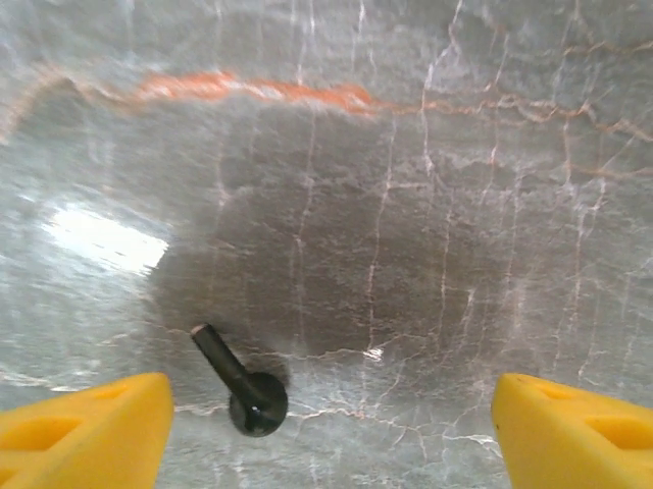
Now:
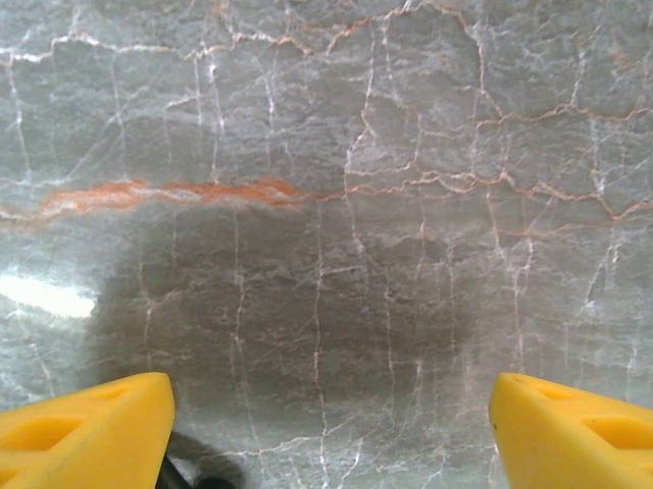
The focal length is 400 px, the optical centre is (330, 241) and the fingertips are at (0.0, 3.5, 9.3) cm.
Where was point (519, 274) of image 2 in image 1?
[586, 214]
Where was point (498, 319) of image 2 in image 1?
[558, 258]
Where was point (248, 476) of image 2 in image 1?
[291, 379]
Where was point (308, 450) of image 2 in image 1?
[351, 363]
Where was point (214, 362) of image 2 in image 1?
[275, 261]
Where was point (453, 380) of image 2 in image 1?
[503, 315]
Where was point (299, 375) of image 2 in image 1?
[353, 286]
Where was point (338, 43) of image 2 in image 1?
out of view
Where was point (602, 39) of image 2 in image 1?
out of view
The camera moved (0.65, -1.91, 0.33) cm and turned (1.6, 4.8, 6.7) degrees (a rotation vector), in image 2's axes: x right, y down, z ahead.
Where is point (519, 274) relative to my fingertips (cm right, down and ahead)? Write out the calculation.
Match in image 1: (586, 214)
Lens distortion: small
With the camera's turn undone = (586, 214) rotated by (-1.6, -4.8, -6.7) degrees = (537, 200)
Shift in y = 200 − 274 = -74 px
Pixels from centre = 200 − 241 = -41 px
Depth = (focal length × move down − pixels from centre × move ahead) / shift = (400 × (-1.91) − (-41) × 0.33) / (-74) = (-764 − (-13.53)) / (-74) = -750.47 / (-74) = 10.1 cm
Right of the camera = (x − centre x) × depth / focal length = (519 − 330) × 10.1 / 400 = 4.8 cm
Down from the camera = (y − centre y) × depth / focal length = (274 − 241) × 10.1 / 400 = 0.8 cm
Offset = (right, down, depth) − fingertips = (4.8, 0.8, 10.1) − (0.0, 3.5, 9.3) = (4.8, -2.7, 0.8) cm
Would closing now pinch that exact spot? no
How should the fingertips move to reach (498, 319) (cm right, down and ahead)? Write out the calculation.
Match in image 1: (558, 258)
Lens distortion: small
With the camera's turn undone = (558, 258) rotated by (-1.6, -4.8, -6.7) degrees = (517, 245)
Shift in y = 245 − 319 = -74 px
Pixels from centre = 245 − 241 = 4 px
Depth = (focal length × move down − pixels from centre × move ahead) / shift = (400 × (-1.91) − 4 × 0.33) / (-74) = (-764 − 1.32) / (-74) = -765.32 / (-74) = 10.3 cm
Right of the camera = (x − centre x) × depth / focal length = (498 − 330) × 10.3 / 400 = 4.3 cm
Down from the camera = (y − centre y) × depth / focal length = (319 − 241) × 10.3 / 400 = 2.0 cm
Offset = (right, down, depth) − fingertips = (4.3, 2.0, 10.3) − (0.0, 3.5, 9.3) = (4.3, -1.5, 1.0) cm
Would closing now pinch that exact spot? no
